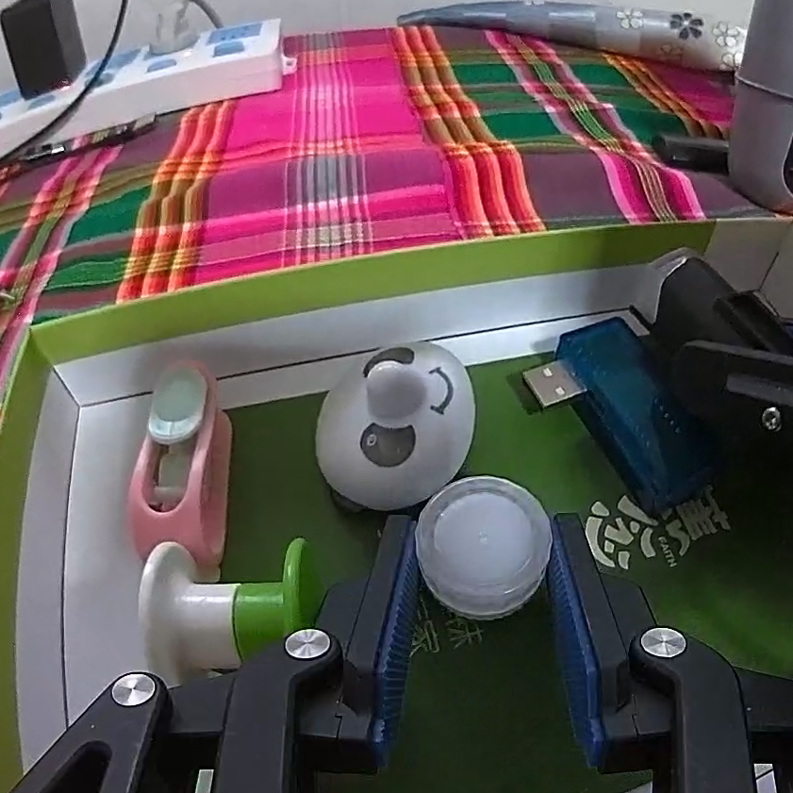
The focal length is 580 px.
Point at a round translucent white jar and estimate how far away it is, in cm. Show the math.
Position in the image: (481, 544)
Edges: (484, 476), (484, 620)
Size in pixels = 620 - 476 = 144 px
Physical size: about 3.0 cm
Distance from the camera = focal length * physical size / size in pixels = 580 * 3.0 / 144 = 12.1 cm
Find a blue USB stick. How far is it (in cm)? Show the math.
Position in the image: (629, 411)
Edges: (561, 340), (704, 488)
Size in pixels = sqrt((704 - 561)^2 + (488 - 340)^2) = 206 px
Physical size: about 5.4 cm
Distance from the camera = focal length * physical size / size in pixels = 580 * 5.4 / 206 = 15.2 cm
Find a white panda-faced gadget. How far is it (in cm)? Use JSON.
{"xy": [394, 424], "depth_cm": 12.5}
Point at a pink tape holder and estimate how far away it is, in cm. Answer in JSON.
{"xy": [177, 468], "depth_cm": 11.7}
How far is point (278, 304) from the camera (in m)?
0.141
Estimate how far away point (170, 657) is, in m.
0.086
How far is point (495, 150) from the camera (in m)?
0.230
